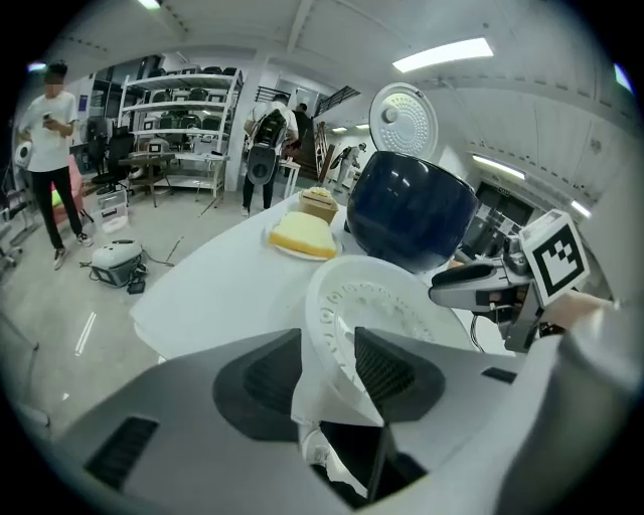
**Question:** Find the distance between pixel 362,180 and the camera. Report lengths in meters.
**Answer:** 0.281 meters

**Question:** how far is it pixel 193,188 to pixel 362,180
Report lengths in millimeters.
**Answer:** 3194 millimeters

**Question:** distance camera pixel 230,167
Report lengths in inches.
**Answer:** 87.6 inches

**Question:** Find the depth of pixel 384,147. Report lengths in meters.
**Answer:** 0.362 meters

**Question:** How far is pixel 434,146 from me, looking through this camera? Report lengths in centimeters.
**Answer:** 37.6 centimeters

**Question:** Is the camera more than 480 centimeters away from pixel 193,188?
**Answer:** Nope

